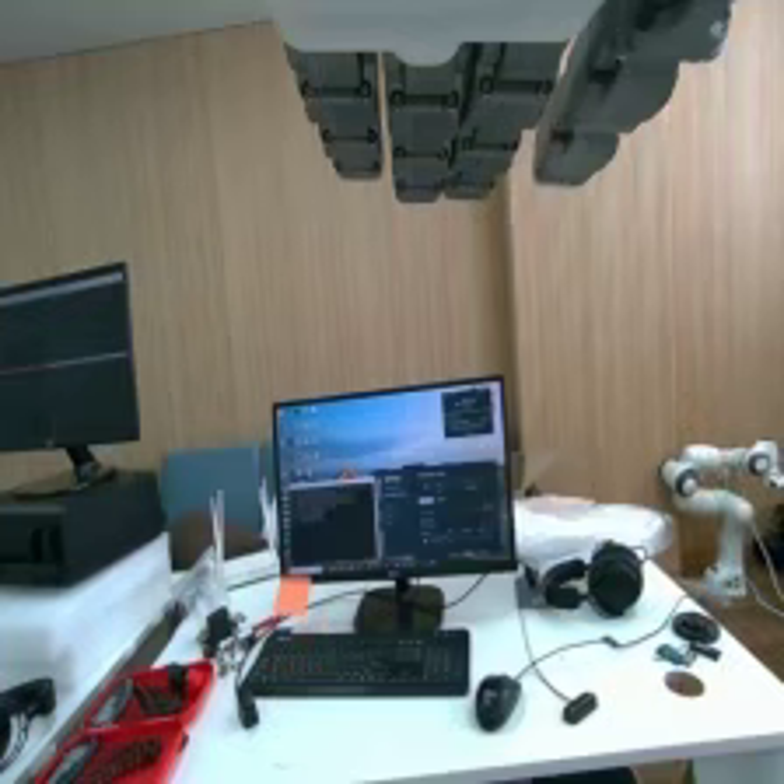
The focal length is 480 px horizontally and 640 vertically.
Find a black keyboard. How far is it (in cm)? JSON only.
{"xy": [288, 666], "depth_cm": 97.4}
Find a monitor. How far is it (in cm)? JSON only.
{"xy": [397, 484], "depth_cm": 109.8}
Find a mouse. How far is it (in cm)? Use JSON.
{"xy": [495, 694], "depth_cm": 80.1}
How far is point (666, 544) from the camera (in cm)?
119.2
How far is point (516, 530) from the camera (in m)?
1.134
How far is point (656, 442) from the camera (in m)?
2.571
